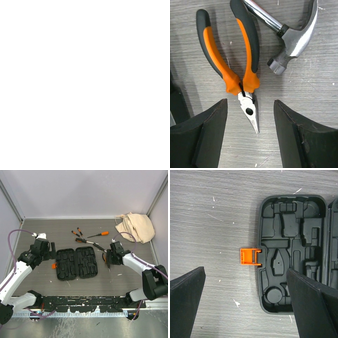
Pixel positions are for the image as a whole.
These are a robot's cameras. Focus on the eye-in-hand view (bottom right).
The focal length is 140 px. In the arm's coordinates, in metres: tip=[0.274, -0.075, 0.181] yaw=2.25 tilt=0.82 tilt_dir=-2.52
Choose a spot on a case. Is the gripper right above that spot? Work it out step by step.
Case: pixel (293, 250)
Going straight down, the gripper lands at: (242, 257)
Gap right in the picture ~ 0.113 m
Gap up in the picture ~ 0.017 m
Picture right, in the arm's axes = (cos(yaw), sin(yaw)) = (cos(2.25), sin(2.25)) = (-0.628, 0.778)
Picture up, in the arm's axes = (-sin(yaw), cos(yaw)) = (-0.778, -0.628)
Move = gap right * picture right + gap up * picture up = 0.113 * (-0.628, 0.778) + 0.017 * (-0.778, -0.628) = (-0.084, 0.077) m
Goal = tip + move = (0.274, -0.075) + (-0.084, 0.077) = (0.190, 0.002) m
Distance to move = sqrt((-0.084)**2 + 0.077**2) = 0.114 m
Lined up (within 0.02 m)? 0.114 >= 0.02, so no
